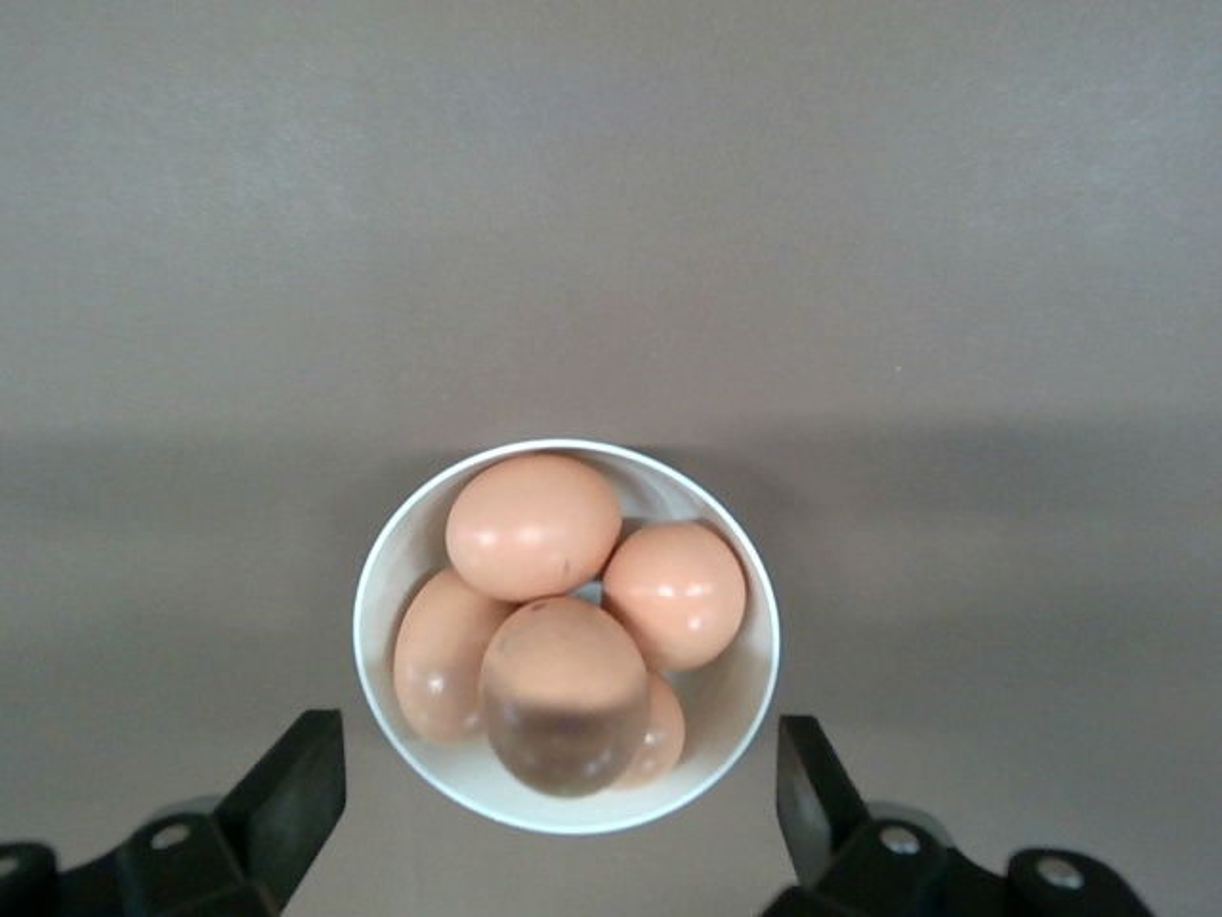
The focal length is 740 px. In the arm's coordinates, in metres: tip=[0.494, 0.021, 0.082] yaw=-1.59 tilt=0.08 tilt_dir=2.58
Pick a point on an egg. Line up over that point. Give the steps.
Egg: pixel (562, 677)
Going straight down, the gripper lands at: (572, 700)
Gap right in the image: about -0.002 m
Gap up in the image: about 0.004 m
Image right, in the arm's axes = (cos(yaw), sin(yaw)) = (cos(-1.59), sin(-1.59)) = (-0.019, -1.000)
Image up, in the arm's axes = (-sin(yaw), cos(yaw)) = (1.000, -0.019)
Move = gap right * image right + gap up * image up = -0.002 * (-0.019, -1.000) + 0.004 * (1.000, -0.019) = (0.004, 0.002) m
Goal = tip + move = (0.494, 0.021) + (0.004, 0.002) = (0.498, 0.023) m
Length of the move = sqrt(0.004^2 + 0.002^2) = 0.004 m
Lined up to begin with (within 0.02 m)? 0.004 < 0.02, so yes
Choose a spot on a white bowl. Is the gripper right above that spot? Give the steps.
White bowl: pixel (728, 692)
Going straight down, the gripper lands at: (572, 700)
Gap right in the image: about 0.042 m
Gap up in the image: about -0.020 m
Image right, in the arm's axes = (cos(yaw), sin(yaw)) = (cos(-1.59), sin(-1.59)) = (-0.019, -1.000)
Image up, in the arm's axes = (-sin(yaw), cos(yaw)) = (1.000, -0.019)
Move = gap right * image right + gap up * image up = 0.042 * (-0.019, -1.000) + (-0.020) * (1.000, -0.019) = (-0.021, -0.042) m
Goal = tip + move = (0.494, 0.021) + (-0.021, -0.042) = (0.473, -0.021) m
Length of the move = sqrt((-0.021)^2 + (-0.042)^2) = 0.047 m
Lined up (within 0.02 m)? 0.047 >= 0.02, so no
